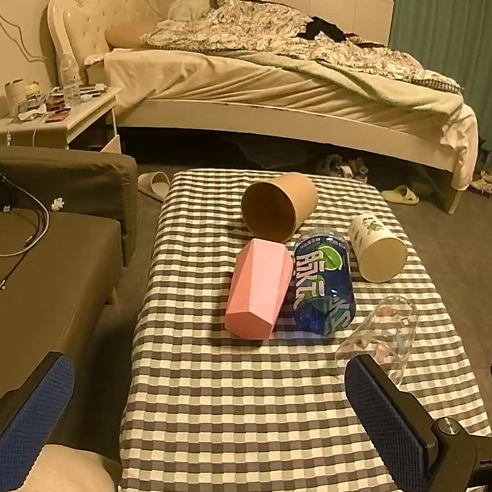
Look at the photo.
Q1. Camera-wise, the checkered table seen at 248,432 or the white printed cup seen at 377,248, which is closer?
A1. The checkered table.

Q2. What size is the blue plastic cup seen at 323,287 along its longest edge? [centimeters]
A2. Approx. 11.9 centimetres.

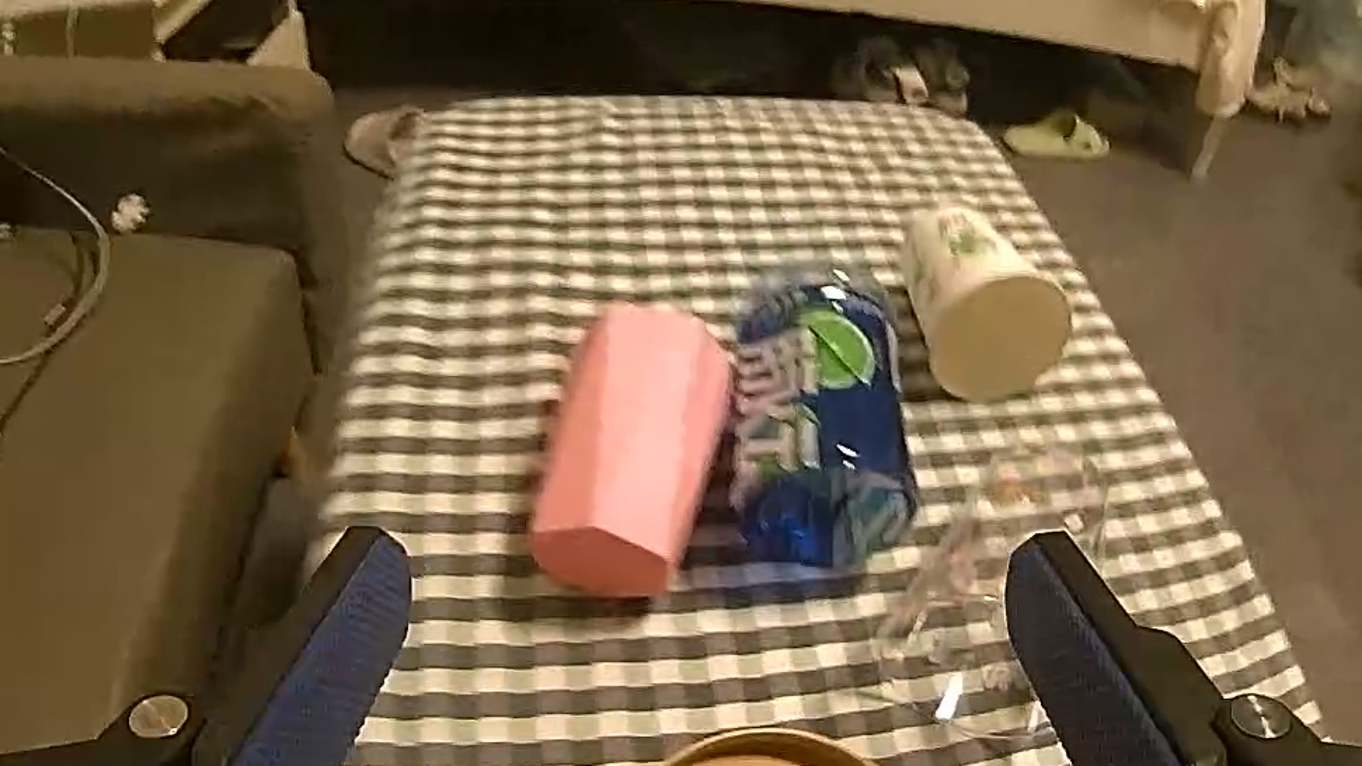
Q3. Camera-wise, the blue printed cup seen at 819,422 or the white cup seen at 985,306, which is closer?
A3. The blue printed cup.

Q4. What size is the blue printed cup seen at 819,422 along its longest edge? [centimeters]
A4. Approx. 12.1 centimetres.

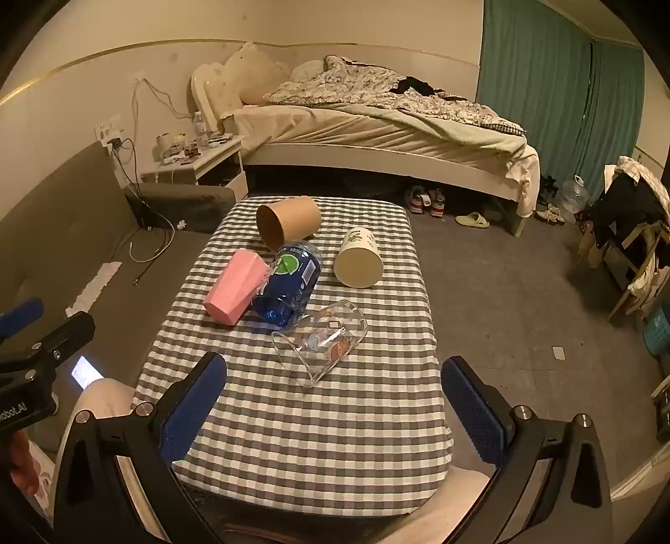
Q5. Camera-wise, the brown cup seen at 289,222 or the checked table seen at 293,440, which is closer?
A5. The checked table.

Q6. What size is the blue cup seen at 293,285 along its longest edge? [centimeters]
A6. Approx. 13.0 centimetres.

